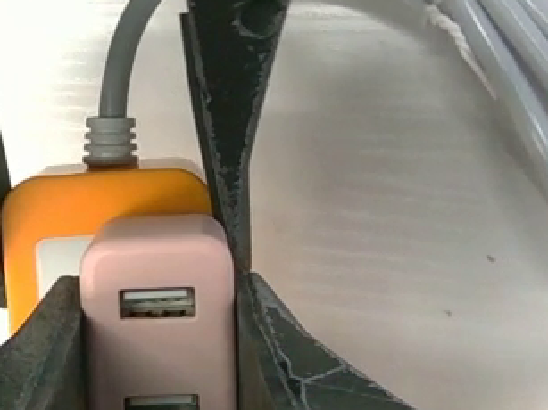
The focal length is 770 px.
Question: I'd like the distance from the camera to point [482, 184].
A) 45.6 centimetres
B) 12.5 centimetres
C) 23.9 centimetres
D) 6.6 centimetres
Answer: C

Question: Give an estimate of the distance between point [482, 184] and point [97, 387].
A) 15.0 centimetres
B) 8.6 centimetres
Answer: A

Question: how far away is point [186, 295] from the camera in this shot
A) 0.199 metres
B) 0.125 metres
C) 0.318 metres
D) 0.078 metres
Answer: B

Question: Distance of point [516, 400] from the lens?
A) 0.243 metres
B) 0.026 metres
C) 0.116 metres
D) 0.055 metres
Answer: A

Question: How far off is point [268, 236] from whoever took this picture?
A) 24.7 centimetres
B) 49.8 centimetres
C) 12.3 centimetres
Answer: A

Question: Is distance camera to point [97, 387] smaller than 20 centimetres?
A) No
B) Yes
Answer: B

